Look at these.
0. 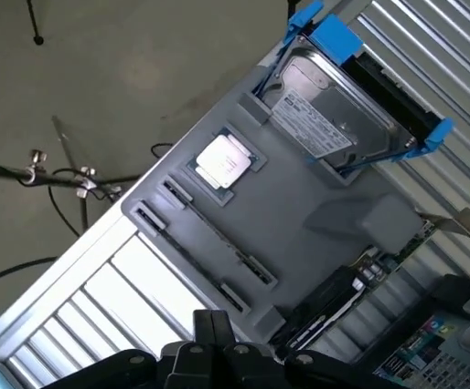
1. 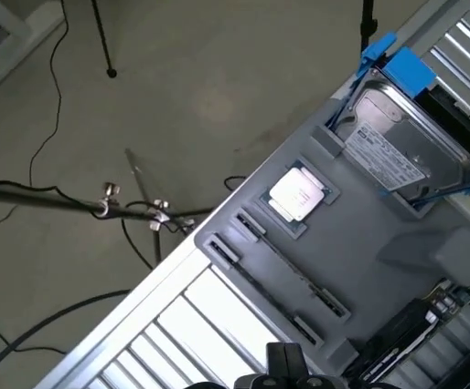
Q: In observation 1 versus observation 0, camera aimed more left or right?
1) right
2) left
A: 2) left
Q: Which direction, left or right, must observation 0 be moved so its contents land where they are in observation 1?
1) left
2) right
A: 2) right
